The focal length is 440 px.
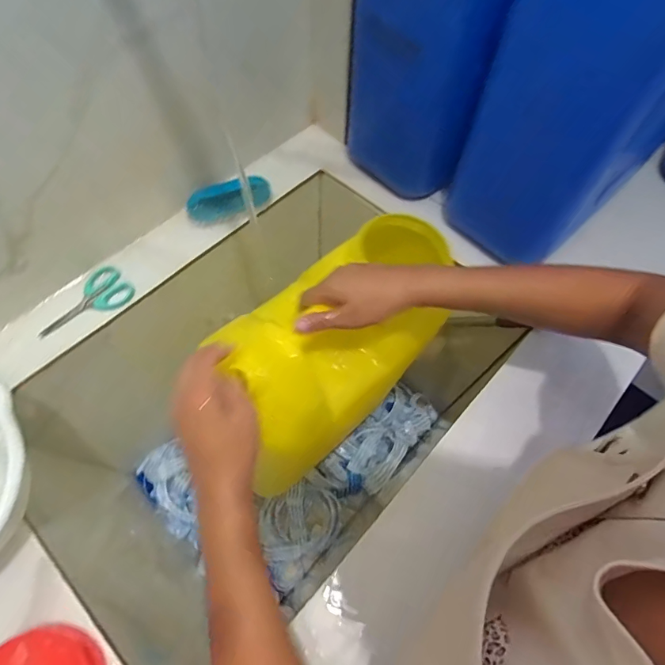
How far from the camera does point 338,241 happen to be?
82.2 cm

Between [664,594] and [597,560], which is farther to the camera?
[597,560]

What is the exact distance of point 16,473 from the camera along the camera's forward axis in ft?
1.353

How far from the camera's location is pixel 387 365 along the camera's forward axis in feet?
1.714

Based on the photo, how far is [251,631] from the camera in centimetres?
30.0

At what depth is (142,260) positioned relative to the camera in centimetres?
61.9

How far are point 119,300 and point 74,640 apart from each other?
37.5cm

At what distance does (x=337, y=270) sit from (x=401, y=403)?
0.514 m

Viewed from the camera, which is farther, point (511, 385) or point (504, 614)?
point (511, 385)

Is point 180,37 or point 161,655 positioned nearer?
point 161,655

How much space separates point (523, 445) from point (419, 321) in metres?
0.181

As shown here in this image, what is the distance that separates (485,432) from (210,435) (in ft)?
1.040

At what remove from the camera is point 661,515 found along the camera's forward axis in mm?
230

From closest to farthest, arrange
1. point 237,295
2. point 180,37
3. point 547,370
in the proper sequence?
point 547,370 < point 180,37 < point 237,295

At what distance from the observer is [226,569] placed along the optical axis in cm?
31.1

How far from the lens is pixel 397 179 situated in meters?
0.691

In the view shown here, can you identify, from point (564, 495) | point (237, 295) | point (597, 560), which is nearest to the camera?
point (597, 560)

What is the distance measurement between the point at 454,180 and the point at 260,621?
60.9cm

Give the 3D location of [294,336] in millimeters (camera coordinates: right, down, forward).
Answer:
(-37, 4, 432)

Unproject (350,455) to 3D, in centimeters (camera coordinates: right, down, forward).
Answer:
(3.5, 24.2, 87.3)

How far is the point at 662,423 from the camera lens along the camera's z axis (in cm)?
26.8

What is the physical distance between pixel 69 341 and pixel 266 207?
12.78 inches

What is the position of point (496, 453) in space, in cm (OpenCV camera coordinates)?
(18.4, 13.5, 49.7)
